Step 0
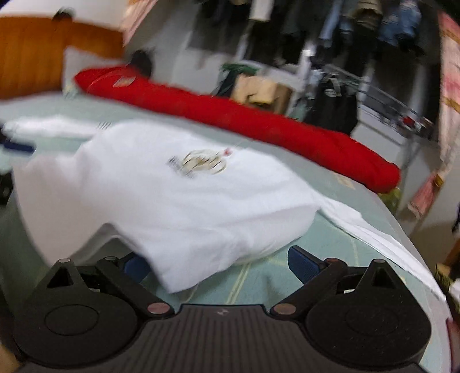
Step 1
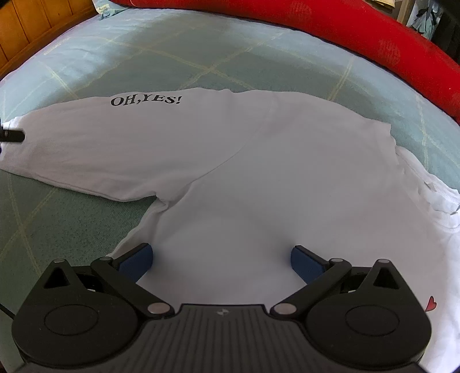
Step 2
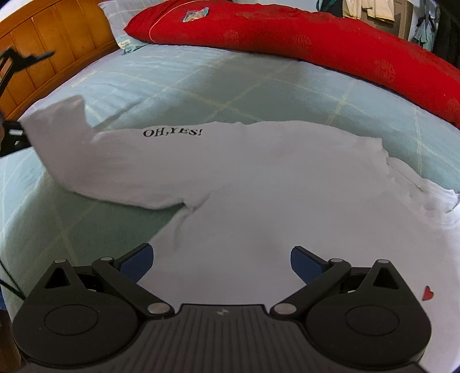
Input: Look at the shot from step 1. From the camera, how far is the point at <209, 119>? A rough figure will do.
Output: around 20 cm
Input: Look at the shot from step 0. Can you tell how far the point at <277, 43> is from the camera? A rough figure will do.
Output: around 202 cm
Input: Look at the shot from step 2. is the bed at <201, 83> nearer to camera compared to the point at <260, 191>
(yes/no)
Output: no
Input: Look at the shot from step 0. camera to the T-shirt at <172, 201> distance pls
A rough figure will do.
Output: around 25 cm
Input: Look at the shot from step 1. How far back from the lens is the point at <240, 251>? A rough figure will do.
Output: around 14 cm
